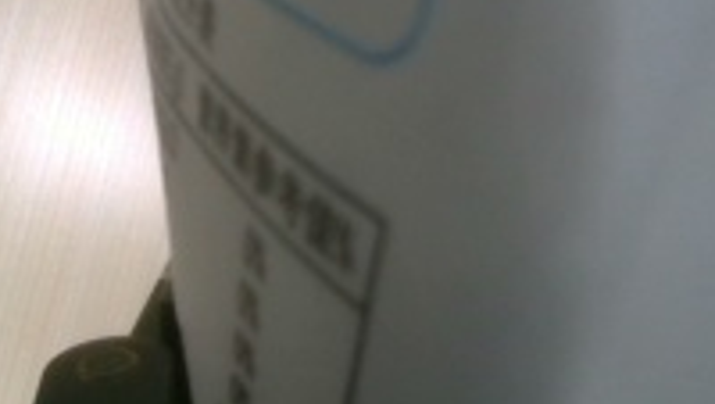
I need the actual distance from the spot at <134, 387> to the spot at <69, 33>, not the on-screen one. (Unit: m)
about 0.220 m
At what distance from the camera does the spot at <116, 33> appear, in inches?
about 12.0 in
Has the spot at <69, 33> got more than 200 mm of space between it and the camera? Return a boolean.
true
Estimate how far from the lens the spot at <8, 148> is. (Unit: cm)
about 24.3 cm
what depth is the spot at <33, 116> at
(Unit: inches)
about 10.0 in
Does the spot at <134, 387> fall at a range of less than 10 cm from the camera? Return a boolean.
true
